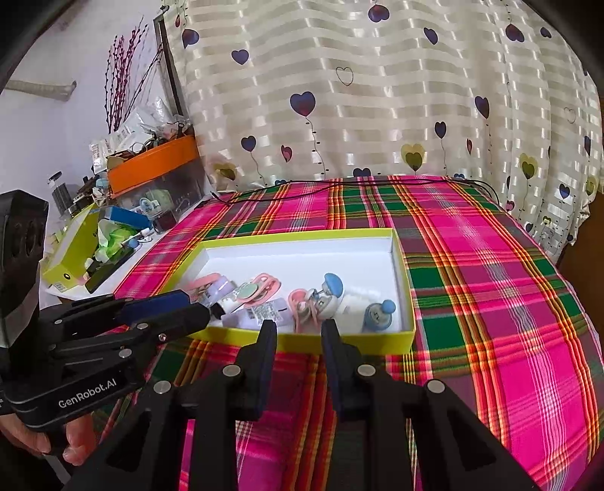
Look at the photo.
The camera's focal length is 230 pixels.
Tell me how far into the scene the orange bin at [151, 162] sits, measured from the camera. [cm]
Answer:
roughly 46.8 centimetres
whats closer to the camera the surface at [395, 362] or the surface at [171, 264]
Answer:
the surface at [395, 362]
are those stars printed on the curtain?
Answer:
no, they're hearts
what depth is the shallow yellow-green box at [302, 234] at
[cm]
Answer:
roughly 30.3 centimetres
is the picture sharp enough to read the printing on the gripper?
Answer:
yes, it's readable
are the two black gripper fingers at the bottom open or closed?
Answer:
they're open, with a gap between them.
